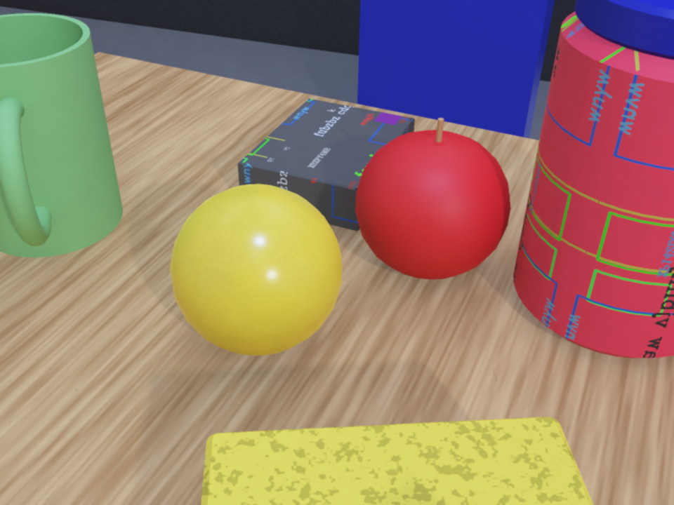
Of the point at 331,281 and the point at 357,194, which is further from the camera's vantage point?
the point at 357,194

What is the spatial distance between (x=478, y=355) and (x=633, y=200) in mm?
87

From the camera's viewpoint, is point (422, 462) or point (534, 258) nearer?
point (422, 462)

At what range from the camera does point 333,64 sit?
2.830m

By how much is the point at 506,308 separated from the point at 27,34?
10.18 inches

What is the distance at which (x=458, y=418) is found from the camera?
273 millimetres

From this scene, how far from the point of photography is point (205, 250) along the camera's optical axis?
261 millimetres

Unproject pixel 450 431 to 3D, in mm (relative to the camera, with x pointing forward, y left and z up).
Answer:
(216, -33, -53)

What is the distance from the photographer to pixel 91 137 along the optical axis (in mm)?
337

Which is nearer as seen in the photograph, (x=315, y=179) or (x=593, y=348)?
(x=593, y=348)

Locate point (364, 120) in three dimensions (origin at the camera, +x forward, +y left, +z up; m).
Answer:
(0.418, -0.016, 0.075)

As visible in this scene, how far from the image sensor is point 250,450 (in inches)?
8.24

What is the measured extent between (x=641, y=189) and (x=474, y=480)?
0.118 meters

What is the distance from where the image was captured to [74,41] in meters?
0.348

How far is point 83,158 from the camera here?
33.6 cm

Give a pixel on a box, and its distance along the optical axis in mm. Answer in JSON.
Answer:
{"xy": [323, 155], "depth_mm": 384}

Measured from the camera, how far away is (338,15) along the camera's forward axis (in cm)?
284.1

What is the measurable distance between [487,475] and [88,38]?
248 millimetres
